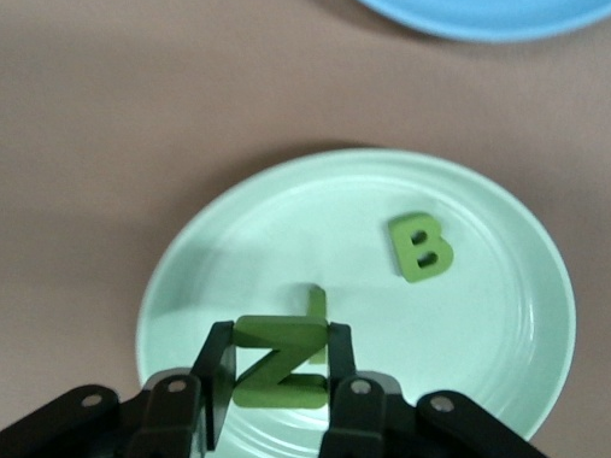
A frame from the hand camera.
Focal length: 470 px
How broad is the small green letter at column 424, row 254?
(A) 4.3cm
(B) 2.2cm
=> B
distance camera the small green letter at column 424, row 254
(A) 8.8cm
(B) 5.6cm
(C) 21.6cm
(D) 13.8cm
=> C
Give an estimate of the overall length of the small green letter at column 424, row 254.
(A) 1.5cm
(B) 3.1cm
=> B
